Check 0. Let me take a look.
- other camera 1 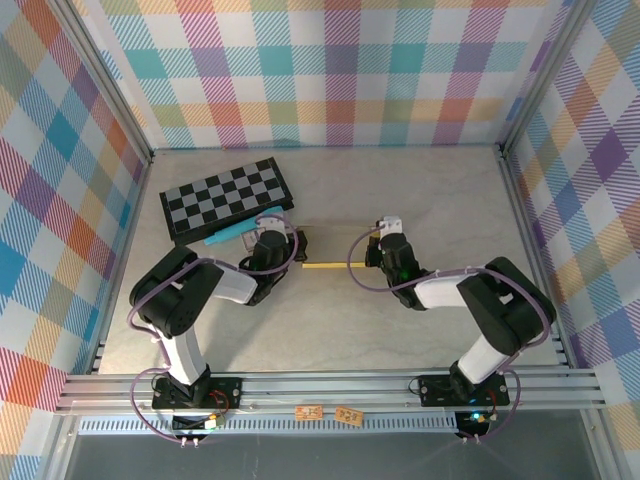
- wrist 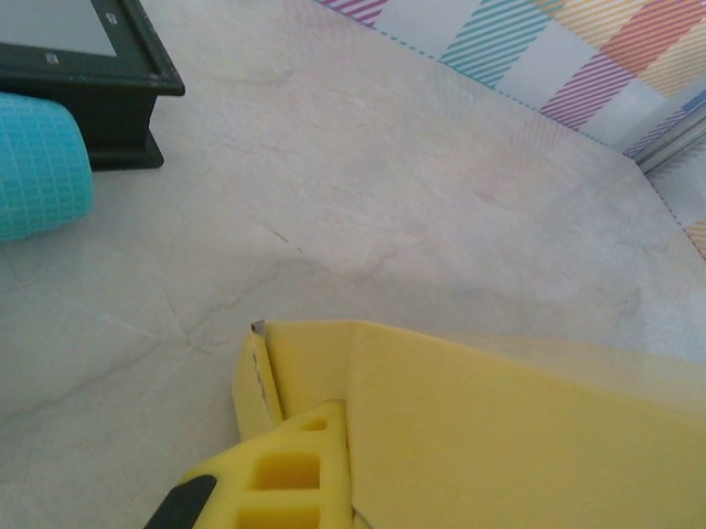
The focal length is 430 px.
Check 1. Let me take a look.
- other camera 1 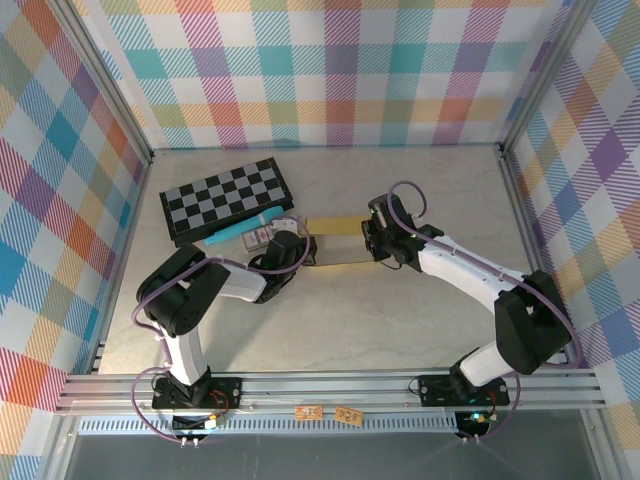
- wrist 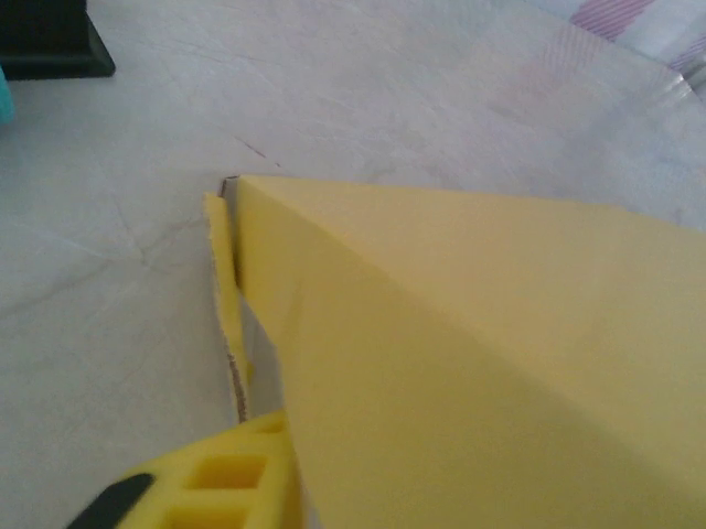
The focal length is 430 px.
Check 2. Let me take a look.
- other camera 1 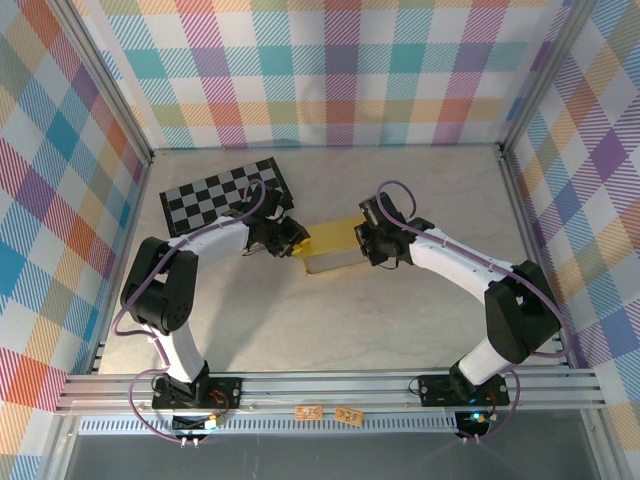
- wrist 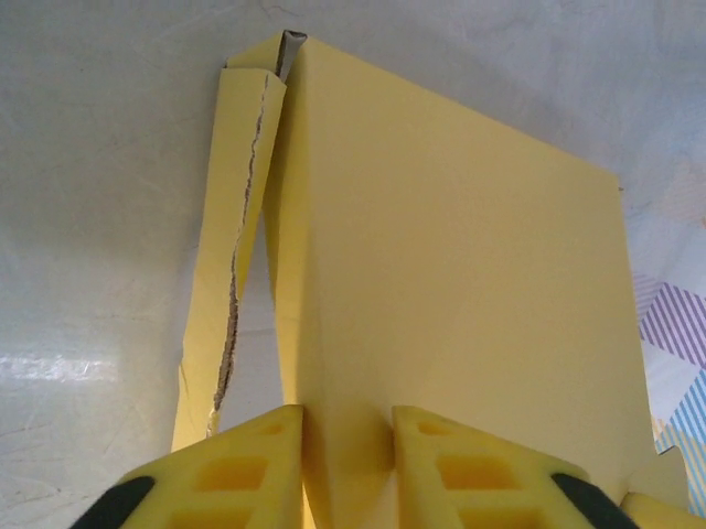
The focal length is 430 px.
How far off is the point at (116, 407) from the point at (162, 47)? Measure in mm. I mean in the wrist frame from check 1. 150 mm
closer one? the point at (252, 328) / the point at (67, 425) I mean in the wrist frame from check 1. the point at (67, 425)
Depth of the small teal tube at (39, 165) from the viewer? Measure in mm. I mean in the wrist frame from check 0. 121 mm
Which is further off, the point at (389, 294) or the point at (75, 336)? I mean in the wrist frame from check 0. the point at (389, 294)
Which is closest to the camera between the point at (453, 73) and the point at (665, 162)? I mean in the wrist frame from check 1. the point at (453, 73)
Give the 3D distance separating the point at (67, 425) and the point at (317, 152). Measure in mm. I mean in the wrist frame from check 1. 138 mm
